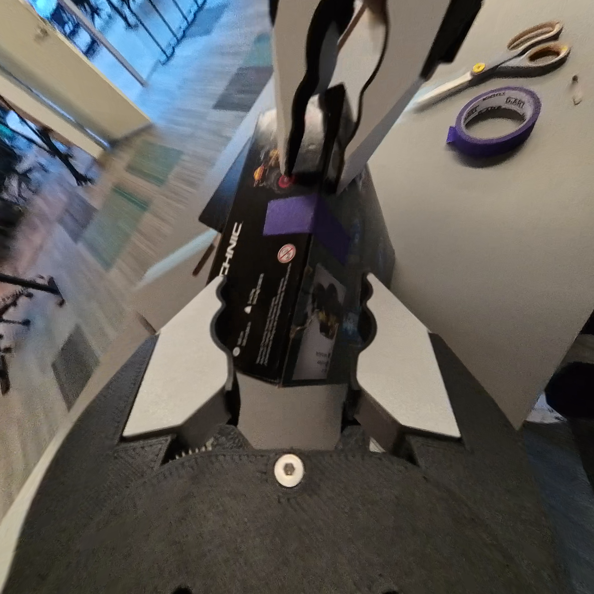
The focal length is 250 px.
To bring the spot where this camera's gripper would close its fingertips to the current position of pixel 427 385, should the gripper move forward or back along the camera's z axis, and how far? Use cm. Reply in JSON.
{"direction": "back", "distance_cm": 8.1}

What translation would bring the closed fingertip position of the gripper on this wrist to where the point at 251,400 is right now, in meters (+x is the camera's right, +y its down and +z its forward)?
(-0.076, 0.188, 0.267)

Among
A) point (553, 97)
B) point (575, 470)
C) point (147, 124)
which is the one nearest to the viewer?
point (553, 97)

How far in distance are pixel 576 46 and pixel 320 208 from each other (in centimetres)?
52.8

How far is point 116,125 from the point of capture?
282.6 centimetres

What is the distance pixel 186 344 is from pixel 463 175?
0.449m

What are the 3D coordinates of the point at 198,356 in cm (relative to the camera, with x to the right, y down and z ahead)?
(-3.2, 1.9, 8.1)

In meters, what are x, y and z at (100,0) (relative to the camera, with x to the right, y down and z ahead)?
(-3.146, -4.737, 3.981)

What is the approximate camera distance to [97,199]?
2802mm

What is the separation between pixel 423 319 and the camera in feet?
1.115

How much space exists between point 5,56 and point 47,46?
0.502 m

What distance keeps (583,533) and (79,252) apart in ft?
12.486

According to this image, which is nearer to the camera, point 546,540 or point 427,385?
point 546,540

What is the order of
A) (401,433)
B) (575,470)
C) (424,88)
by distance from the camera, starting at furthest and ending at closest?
(575,470) → (424,88) → (401,433)

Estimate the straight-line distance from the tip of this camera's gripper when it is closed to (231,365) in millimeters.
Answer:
85

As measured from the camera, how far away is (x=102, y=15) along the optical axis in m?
4.205

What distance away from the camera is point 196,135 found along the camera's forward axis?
7.358 ft

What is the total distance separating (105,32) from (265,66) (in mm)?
4830

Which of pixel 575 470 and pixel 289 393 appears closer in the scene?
pixel 289 393

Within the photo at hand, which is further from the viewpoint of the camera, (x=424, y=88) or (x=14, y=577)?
(x=424, y=88)

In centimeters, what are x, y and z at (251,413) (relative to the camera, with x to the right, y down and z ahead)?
(-7.6, 19.3, 41.4)

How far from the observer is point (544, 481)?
75.3cm

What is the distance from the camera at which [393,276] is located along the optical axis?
14.73 inches

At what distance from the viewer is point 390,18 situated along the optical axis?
4.09 inches

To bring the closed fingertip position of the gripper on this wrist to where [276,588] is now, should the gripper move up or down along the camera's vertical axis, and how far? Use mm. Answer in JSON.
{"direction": "down", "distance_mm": 58}

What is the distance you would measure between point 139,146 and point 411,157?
3312 millimetres

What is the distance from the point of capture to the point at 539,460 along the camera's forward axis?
770 millimetres
